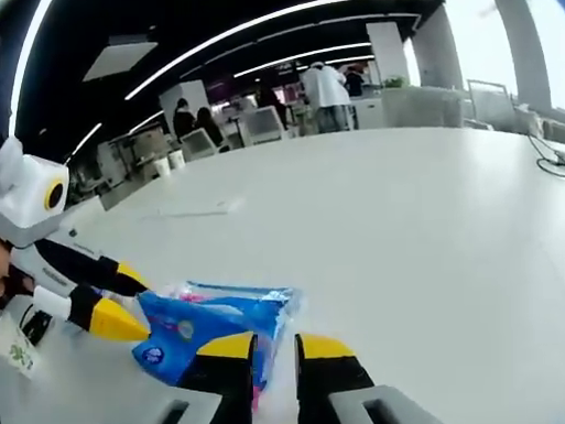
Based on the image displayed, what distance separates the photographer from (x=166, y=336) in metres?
0.16

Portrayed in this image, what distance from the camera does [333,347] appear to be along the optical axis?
8.3 centimetres

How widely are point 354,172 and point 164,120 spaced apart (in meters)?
6.01

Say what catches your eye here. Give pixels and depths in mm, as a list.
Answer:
- pack (207, 318): 148 mm

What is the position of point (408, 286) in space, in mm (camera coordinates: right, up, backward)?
(104, -59, -164)

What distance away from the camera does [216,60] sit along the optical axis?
4659 millimetres

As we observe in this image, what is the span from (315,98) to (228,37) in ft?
10.23

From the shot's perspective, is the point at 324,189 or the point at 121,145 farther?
the point at 121,145

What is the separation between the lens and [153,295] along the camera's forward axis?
161 millimetres

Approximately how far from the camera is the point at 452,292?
0.468 ft

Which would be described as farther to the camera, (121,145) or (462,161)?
(121,145)

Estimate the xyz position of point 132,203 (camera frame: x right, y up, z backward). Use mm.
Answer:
(-542, 43, -720)

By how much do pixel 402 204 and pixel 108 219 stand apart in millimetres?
851

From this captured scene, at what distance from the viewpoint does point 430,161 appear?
392 millimetres

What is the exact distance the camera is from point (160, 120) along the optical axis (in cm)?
497.9

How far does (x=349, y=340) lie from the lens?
13.8 centimetres

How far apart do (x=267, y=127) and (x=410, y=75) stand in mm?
3831

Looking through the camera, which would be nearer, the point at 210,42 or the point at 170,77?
the point at 210,42
